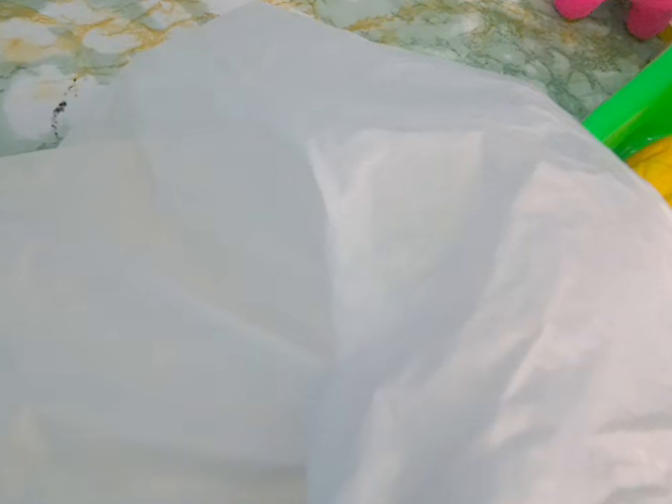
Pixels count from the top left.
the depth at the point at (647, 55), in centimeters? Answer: Approx. 53.7 centimeters
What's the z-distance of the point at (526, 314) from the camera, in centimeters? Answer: Approx. 8.1 centimeters
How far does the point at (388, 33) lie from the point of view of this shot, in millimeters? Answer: Approx. 449 millimeters
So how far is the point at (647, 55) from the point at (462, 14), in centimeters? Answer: Approx. 17.7 centimeters
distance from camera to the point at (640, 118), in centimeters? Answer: Approx. 39.3 centimeters
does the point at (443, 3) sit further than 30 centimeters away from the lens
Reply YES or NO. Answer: YES
